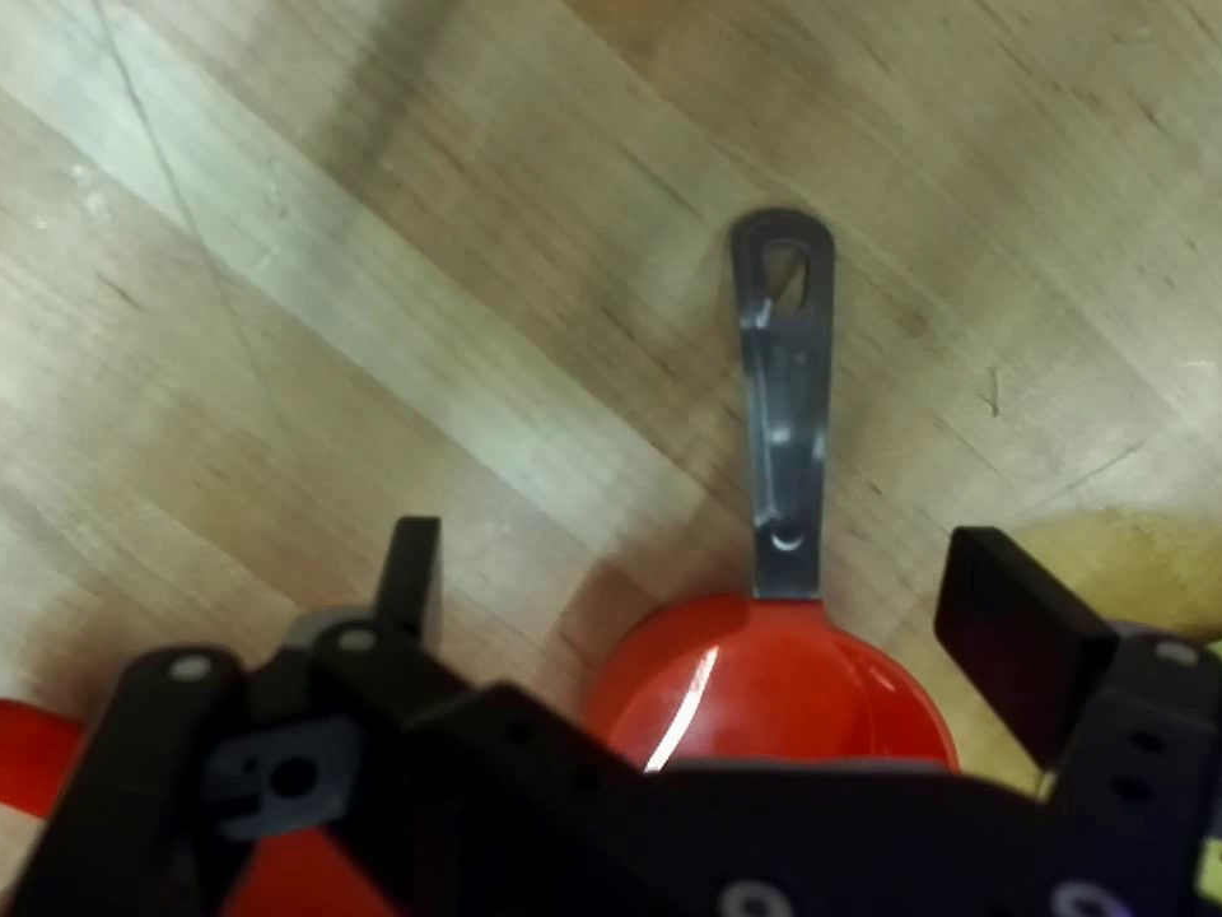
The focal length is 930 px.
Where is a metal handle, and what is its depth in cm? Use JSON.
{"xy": [783, 335], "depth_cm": 18.1}
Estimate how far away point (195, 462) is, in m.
0.20
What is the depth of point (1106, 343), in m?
0.20
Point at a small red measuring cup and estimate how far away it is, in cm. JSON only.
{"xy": [732, 679], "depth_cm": 21.0}
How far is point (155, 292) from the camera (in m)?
0.19
